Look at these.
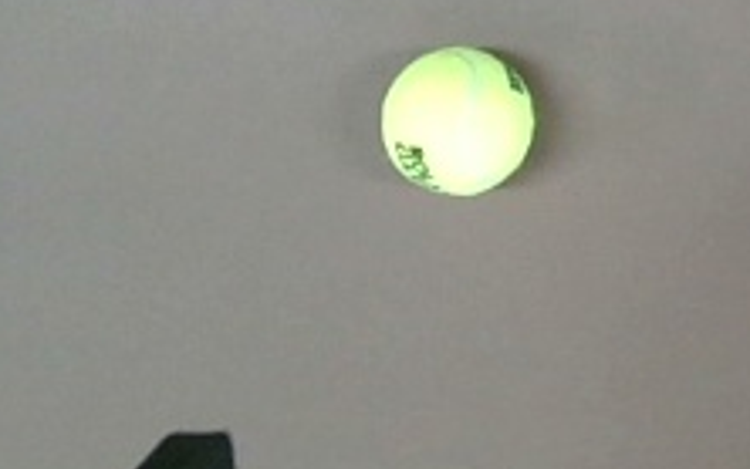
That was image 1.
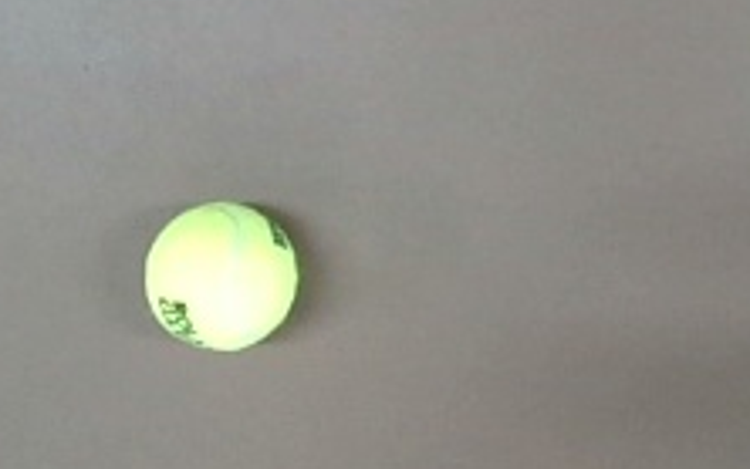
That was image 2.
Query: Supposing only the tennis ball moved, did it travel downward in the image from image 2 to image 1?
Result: No
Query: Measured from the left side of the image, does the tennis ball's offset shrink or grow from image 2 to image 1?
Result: Grow
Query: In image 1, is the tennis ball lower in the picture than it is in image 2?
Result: No
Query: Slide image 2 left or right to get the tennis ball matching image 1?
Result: Right
